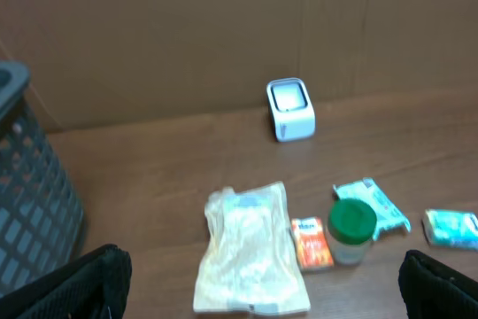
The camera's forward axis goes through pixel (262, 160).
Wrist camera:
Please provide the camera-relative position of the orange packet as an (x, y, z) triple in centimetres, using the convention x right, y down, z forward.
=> [7.6, 13.6, 42.9]
